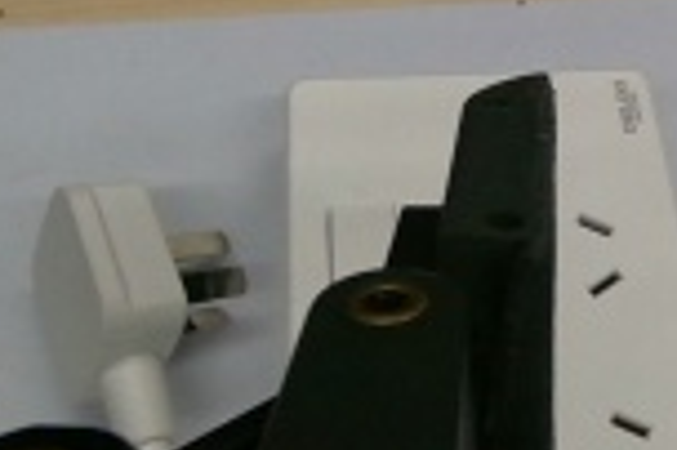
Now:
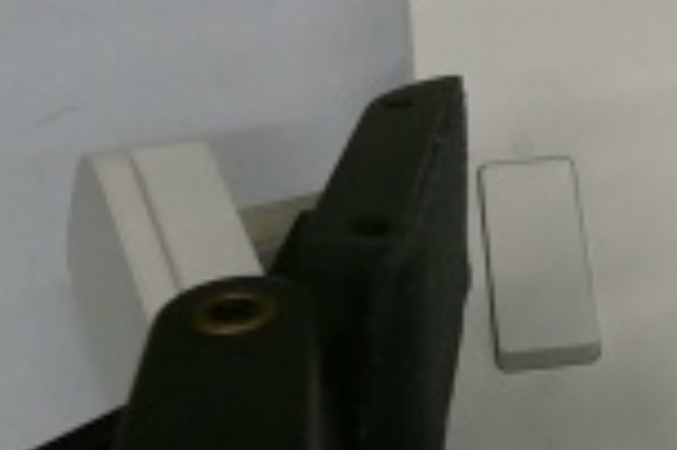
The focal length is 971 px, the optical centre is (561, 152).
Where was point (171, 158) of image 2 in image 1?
[117, 193]
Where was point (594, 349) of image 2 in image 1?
hidden
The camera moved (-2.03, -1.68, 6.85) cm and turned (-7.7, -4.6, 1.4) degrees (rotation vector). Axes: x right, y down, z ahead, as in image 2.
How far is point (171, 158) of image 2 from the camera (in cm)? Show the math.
Match in image 1: (117, 193)
Lens distortion: small
Corrected for the turn = (117, 193) rotated by (7.7, 4.6, -1.4) degrees = (207, 73)
Parallax in y = 73 - 158 = -85 px
Pixels from centre = 73 - 152 = -79 px
Depth = (focal length · move down - pixels from centre · move ahead) / parallax = (971 · (-1.68) - (-79) · 6.85) / (-85) = (-1631.28 - (-541.15)) / (-85) = -1090.13 / (-85) = 12.8 cm
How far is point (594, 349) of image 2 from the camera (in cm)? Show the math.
Match in image 1: hidden, so can't triangulate
Estimated depth ≈ 12.9 cm
